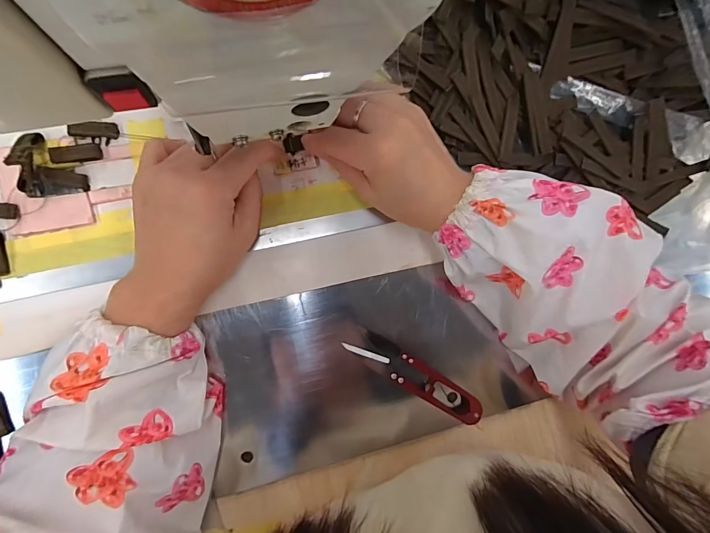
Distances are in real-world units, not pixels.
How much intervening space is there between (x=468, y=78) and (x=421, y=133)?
77 millimetres

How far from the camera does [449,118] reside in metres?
0.28

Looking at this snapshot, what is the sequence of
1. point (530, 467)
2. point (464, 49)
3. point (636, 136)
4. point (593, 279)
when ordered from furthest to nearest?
point (636, 136) → point (464, 49) → point (593, 279) → point (530, 467)

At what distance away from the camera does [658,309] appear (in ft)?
0.79

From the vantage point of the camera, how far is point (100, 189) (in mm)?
261

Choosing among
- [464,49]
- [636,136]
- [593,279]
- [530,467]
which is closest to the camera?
[530,467]

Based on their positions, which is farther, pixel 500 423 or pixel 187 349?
pixel 500 423

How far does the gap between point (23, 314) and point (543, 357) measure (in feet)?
1.21

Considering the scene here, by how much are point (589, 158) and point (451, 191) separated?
0.14 meters

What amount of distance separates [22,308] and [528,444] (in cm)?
39.5

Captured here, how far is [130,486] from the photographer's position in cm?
20.9

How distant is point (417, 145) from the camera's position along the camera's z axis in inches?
9.27

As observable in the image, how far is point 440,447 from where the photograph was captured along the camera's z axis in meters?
0.31

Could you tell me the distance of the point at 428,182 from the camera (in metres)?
0.24

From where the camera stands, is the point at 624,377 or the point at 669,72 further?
the point at 669,72

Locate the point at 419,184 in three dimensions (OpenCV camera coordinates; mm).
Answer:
(40, -51, 238)

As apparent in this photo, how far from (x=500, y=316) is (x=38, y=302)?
32.6cm

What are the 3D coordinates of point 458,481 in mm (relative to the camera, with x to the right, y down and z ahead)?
(62, 128, 228)

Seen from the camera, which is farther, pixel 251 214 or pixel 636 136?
pixel 636 136

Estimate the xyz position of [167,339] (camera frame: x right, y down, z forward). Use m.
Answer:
(-0.110, 0.042, 0.223)

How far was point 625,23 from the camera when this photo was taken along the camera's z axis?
0.28m

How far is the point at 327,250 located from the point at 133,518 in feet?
0.63

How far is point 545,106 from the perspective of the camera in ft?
0.96
